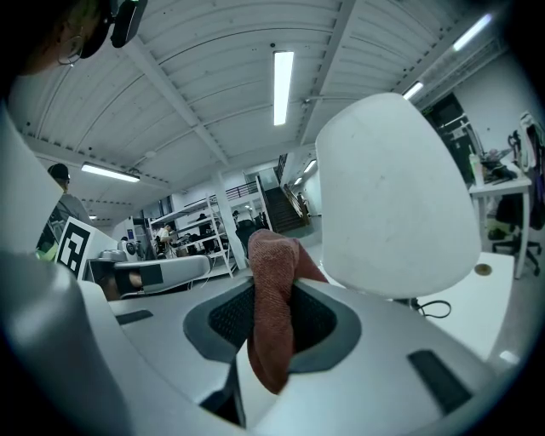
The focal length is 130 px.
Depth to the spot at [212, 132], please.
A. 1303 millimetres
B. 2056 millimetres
B
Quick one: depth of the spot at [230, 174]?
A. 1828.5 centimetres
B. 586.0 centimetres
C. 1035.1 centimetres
B
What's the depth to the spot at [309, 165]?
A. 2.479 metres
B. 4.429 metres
B
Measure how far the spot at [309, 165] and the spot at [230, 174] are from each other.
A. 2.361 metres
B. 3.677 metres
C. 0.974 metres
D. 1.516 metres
B
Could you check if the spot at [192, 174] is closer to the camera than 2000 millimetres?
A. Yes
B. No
B
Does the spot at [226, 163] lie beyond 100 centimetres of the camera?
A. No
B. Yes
B
